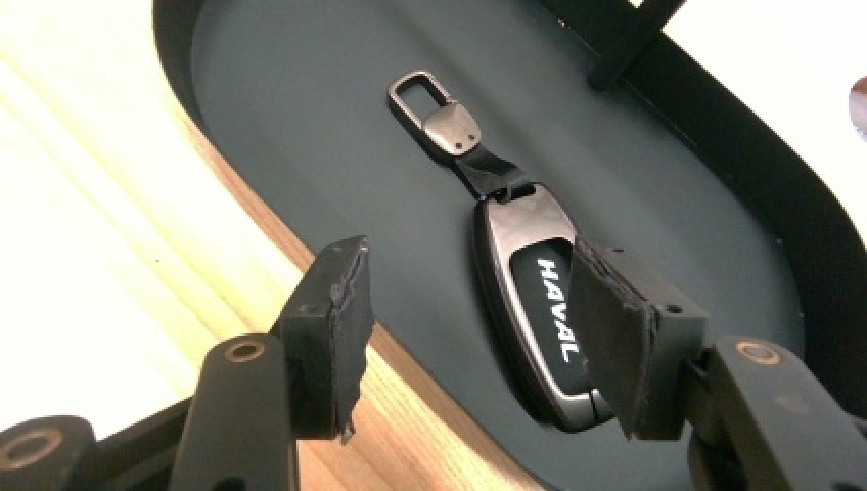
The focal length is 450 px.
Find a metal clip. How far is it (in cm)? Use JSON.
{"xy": [450, 134], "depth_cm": 18.2}
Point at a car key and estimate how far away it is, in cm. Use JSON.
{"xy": [524, 230], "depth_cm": 16.6}
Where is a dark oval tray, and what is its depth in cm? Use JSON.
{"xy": [285, 66], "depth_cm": 18.4}
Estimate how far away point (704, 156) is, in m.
0.191
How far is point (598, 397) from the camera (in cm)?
14.8
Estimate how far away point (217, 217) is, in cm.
16.6
